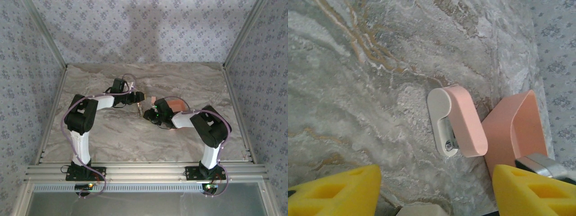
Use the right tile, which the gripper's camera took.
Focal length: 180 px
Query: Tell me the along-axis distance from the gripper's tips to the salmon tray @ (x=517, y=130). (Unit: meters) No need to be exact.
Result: 0.20 m
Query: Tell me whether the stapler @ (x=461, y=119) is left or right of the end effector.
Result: right
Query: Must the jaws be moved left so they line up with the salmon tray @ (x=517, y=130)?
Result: nope
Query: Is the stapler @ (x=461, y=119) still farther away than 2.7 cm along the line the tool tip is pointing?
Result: yep
